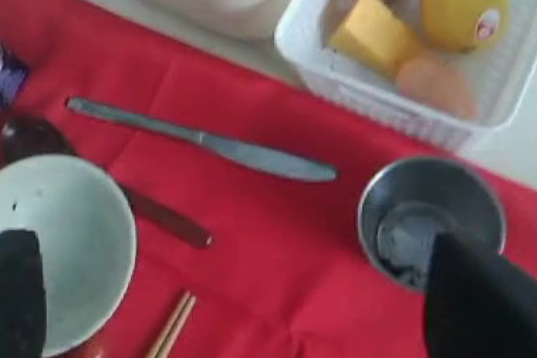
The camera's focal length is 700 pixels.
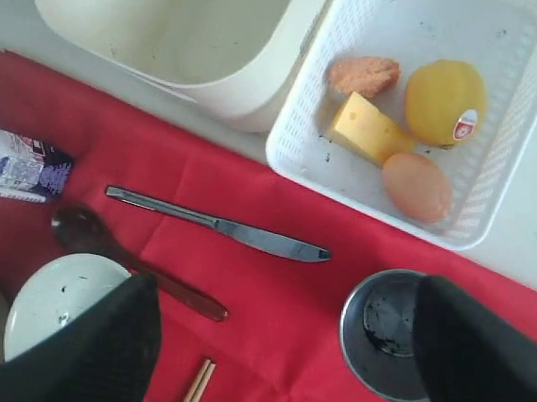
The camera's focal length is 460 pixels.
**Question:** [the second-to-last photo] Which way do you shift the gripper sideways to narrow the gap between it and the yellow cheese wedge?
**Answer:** Right.

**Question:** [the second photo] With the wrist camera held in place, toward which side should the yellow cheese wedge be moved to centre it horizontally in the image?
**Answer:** Left.

